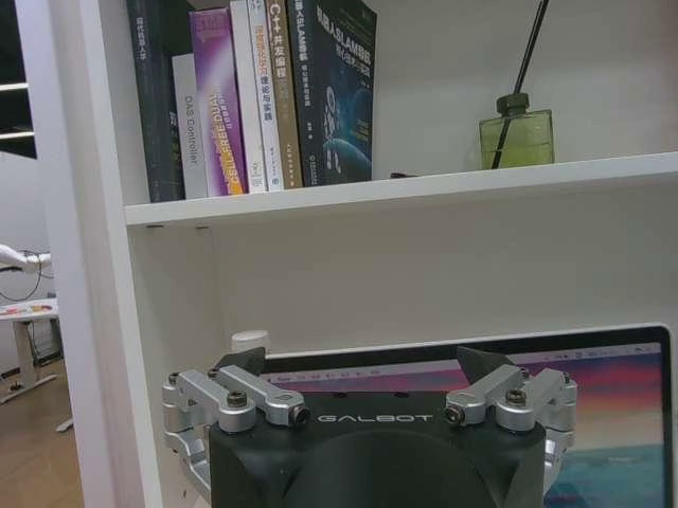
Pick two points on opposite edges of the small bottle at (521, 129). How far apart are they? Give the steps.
True size: about 8.7 cm
Opposite edges: (480, 132), (552, 127)
Size in the image = sqrt((552 - 480)^2 + (132 - 127)^2) = 72 px
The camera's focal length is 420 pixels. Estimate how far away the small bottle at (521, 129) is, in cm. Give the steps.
Depth = focal length * true size / size in the image = 420 * 8.7 / 72 = 50.7 cm
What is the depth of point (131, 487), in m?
0.66
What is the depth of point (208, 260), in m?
0.59
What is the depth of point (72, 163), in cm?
62.5
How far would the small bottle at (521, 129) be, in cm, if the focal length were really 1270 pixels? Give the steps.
Depth = focal length * true size / size in the image = 1270 * 8.7 / 72 = 153.5 cm
